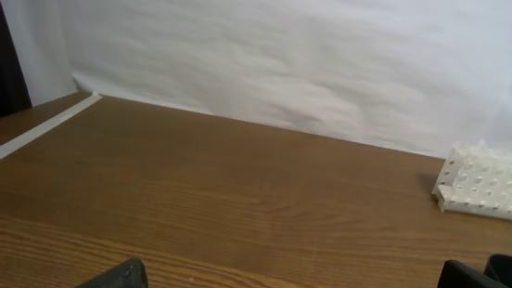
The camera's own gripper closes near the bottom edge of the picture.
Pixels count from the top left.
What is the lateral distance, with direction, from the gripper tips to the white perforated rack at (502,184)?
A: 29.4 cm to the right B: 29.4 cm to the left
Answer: A
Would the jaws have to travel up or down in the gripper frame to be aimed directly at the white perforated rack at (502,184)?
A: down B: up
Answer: A
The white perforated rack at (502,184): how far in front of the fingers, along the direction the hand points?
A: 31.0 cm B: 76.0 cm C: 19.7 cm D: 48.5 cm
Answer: A
